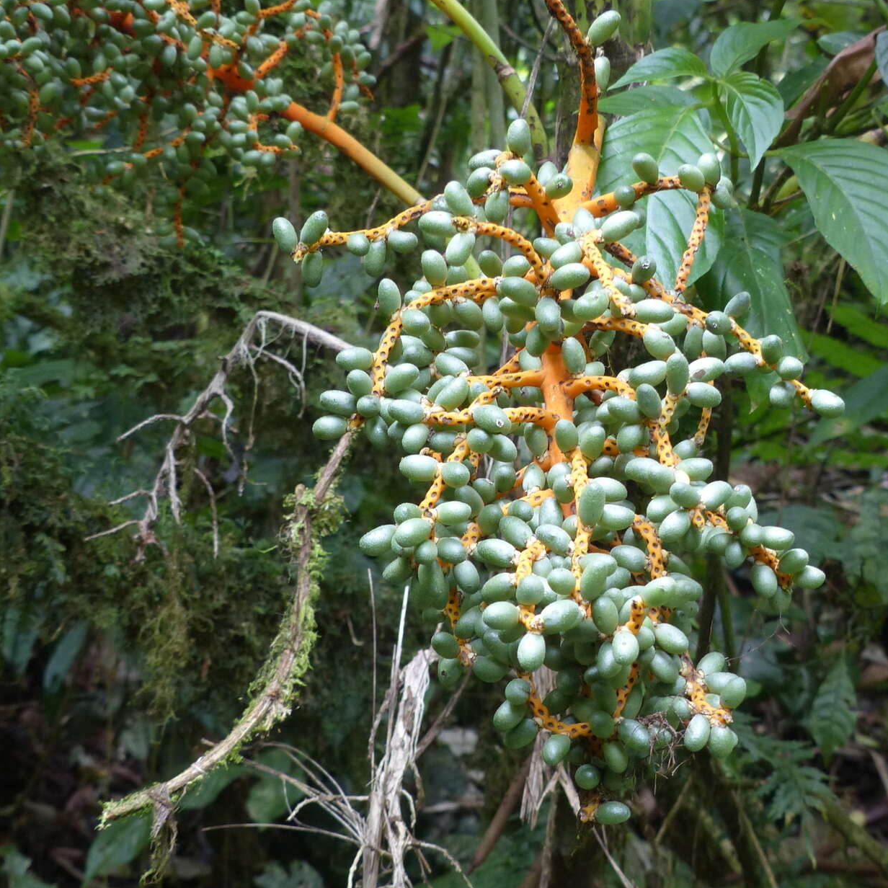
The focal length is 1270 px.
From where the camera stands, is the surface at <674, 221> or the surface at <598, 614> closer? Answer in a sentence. Weighing the surface at <674, 221> against the surface at <598, 614> for camera distance, the nearer is the surface at <598, 614>.
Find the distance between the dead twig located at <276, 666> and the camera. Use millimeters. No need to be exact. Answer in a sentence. From the viewpoint of this photo, the dead twig located at <276, 666> is 574mm away.
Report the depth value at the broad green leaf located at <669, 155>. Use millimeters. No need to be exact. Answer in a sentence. In this image, the depth of the broad green leaf located at <669, 155> is roughly 545mm.
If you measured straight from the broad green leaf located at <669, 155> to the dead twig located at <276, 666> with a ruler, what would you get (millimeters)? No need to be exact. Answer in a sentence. Taking depth into account, the broad green leaf located at <669, 155> and the dead twig located at <276, 666> are 285mm apart.
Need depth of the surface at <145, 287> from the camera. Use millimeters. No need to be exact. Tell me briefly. The camera is separated from the surface at <145, 287> by 843mm.
